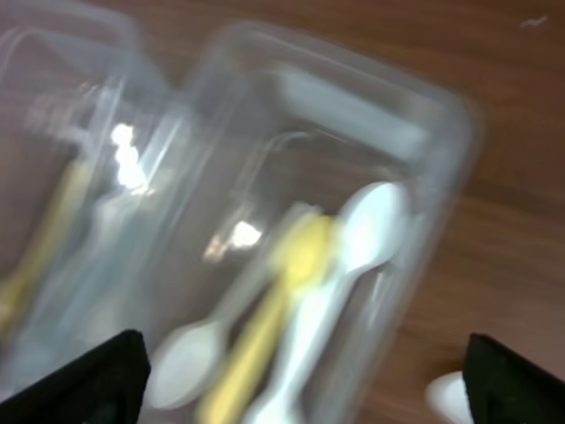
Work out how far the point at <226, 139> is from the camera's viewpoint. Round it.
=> 29 cm or so.
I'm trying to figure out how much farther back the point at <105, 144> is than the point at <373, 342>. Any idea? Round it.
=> 6 cm.
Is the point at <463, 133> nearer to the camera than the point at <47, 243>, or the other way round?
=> the point at <463, 133>
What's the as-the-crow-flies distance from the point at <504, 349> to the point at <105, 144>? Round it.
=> Close to 31 cm.
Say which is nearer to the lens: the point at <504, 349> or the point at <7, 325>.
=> The closer one is the point at <504, 349>.
